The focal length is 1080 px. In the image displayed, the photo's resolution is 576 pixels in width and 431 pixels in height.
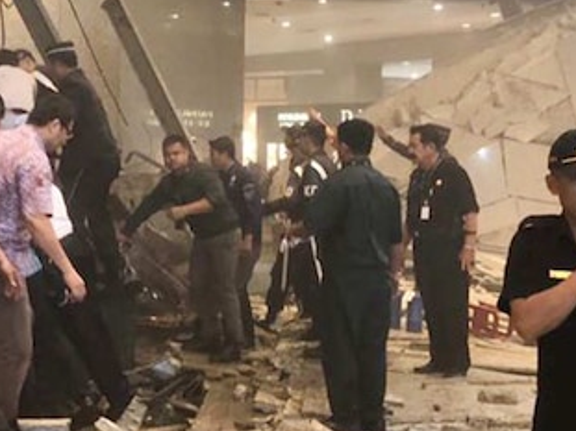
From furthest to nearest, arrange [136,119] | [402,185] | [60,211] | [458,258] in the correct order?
1. [402,185]
2. [136,119]
3. [458,258]
4. [60,211]

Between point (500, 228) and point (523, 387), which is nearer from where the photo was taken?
point (523, 387)

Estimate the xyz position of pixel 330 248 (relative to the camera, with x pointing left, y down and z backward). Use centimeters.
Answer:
(-23, 19, -630)

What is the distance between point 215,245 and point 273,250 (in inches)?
218

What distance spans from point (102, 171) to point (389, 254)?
1821 millimetres

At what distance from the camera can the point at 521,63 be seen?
15.9 m

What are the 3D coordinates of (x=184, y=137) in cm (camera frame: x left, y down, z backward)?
(87, -65, -893)

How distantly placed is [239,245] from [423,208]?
154 cm

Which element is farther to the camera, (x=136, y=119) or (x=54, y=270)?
(x=136, y=119)

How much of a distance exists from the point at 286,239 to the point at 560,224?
23.4 feet

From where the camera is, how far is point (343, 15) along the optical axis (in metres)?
19.6

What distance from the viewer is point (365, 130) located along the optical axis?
6485mm

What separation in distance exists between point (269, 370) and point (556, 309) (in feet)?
18.3

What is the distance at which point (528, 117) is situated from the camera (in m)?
15.4

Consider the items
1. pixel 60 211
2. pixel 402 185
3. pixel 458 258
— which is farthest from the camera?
pixel 402 185

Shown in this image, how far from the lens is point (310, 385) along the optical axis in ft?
25.9

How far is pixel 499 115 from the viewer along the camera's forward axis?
15494 mm

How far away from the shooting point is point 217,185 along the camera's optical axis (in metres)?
8.33

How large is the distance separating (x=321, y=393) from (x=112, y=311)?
66.2 inches

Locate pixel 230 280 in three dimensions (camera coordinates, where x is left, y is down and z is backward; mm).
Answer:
(465, 514, -8624)

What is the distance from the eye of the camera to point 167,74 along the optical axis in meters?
13.2

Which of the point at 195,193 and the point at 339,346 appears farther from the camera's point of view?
the point at 195,193

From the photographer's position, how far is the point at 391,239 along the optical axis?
20.7 feet
